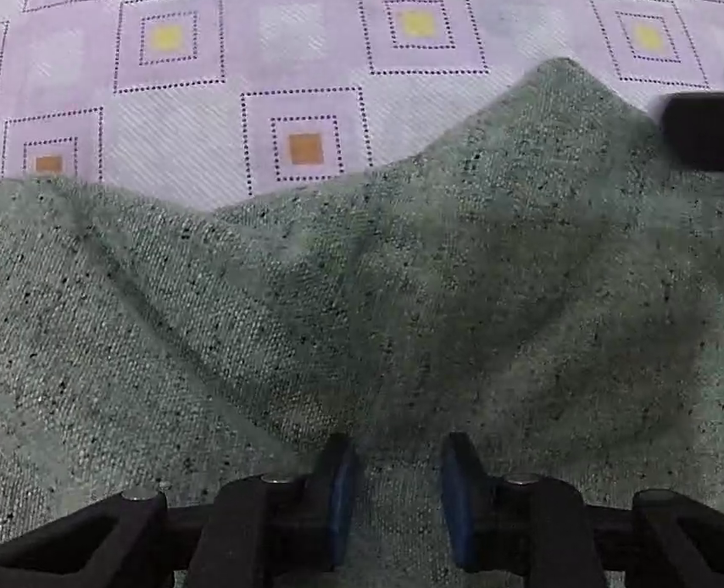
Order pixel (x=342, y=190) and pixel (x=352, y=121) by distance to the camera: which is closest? Pixel (x=342, y=190).
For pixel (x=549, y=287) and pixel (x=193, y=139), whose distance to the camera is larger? Pixel (x=193, y=139).
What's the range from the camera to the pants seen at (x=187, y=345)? 14.7 cm.
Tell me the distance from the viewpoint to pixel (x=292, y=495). 10.2 cm.
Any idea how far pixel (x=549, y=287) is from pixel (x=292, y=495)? 8.3 cm.
